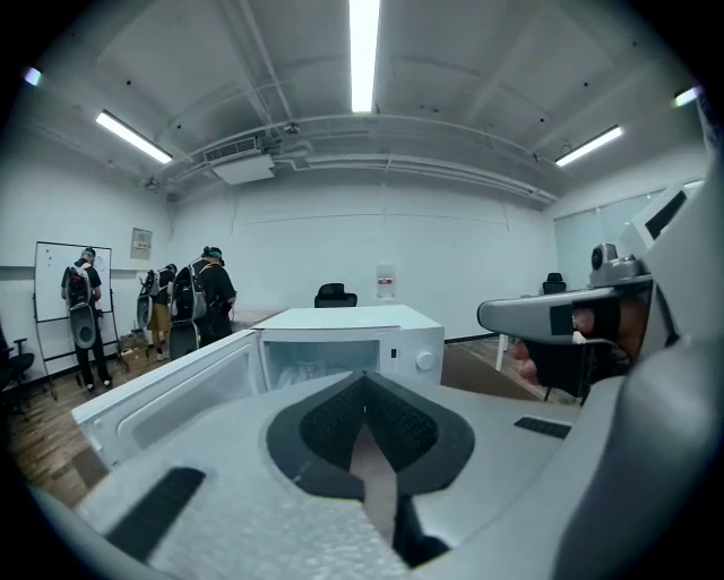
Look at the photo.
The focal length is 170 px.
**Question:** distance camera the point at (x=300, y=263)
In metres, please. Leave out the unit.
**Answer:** 2.60

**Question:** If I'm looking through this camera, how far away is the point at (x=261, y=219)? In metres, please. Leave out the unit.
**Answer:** 2.56

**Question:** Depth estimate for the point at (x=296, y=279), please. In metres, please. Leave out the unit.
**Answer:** 2.60

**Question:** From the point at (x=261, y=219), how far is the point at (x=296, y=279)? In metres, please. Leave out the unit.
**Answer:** 1.24

